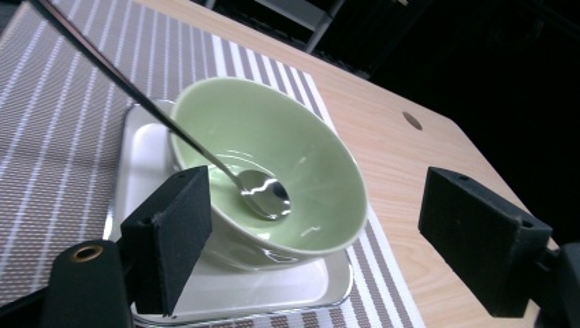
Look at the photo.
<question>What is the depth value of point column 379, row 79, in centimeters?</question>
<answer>approximately 168.4 cm</answer>
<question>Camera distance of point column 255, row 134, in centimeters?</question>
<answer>approximately 21.4 cm</answer>
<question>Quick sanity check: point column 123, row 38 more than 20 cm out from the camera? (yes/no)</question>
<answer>yes</answer>
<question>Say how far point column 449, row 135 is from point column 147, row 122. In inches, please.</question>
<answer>approximately 24.2 in</answer>
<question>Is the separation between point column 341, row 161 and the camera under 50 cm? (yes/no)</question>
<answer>yes</answer>
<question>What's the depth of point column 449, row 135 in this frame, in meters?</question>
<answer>approximately 0.633 m</answer>
